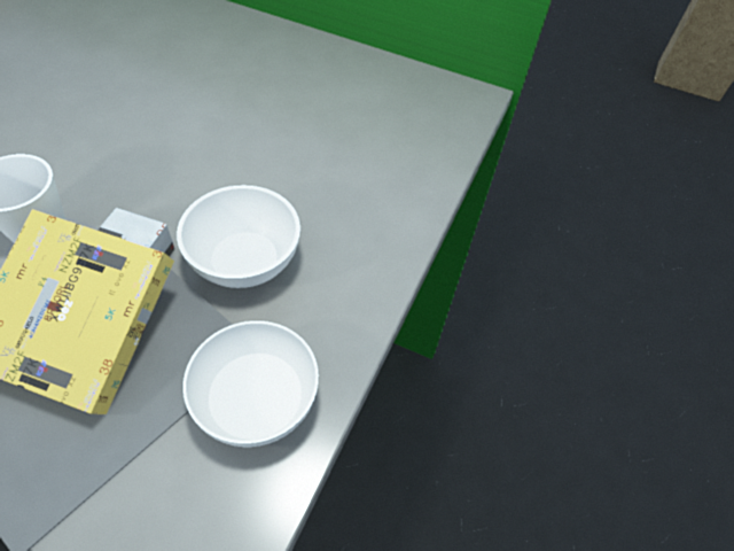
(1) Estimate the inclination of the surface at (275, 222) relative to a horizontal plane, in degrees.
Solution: 59
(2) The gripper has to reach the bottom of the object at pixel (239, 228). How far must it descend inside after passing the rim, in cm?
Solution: 5.0
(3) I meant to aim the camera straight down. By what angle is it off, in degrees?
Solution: 36
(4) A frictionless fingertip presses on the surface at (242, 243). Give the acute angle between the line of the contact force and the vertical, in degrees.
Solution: 0
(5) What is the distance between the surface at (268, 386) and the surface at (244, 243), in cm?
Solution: 18.5
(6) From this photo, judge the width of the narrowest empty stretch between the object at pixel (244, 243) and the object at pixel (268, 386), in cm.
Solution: 4.6
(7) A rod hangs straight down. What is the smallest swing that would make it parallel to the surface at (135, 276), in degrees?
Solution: 68
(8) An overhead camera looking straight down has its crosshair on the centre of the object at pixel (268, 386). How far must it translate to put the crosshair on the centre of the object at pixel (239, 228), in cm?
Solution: 17.2
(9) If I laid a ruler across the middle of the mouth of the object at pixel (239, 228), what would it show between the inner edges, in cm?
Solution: 12.2
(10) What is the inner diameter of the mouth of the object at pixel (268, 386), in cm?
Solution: 12.0
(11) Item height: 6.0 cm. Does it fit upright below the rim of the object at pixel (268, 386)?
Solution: no
